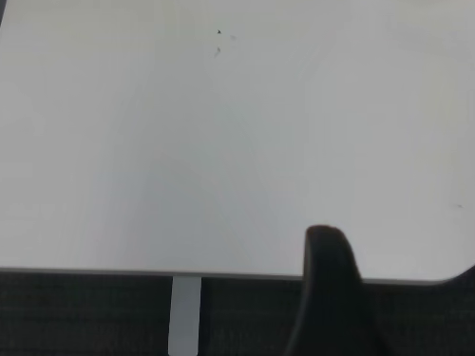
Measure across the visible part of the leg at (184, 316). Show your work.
Actual size ≈ 6.4 cm
Edge pixels: (170, 315), (199, 317)
Size in the image = sqrt((199 - 170)^2 + (317 - 315)^2) = 29 px
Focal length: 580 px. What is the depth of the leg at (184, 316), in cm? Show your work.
Depth = focal length * actual size / size in the image = 580 * 6.4 / 29 = 128.0 cm
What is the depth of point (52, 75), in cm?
56.4
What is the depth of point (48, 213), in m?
0.50
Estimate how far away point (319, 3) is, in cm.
58.3
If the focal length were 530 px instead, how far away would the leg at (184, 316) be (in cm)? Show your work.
Depth = focal length * actual size / size in the image = 530 * 6.4 / 29 = 117.0 cm
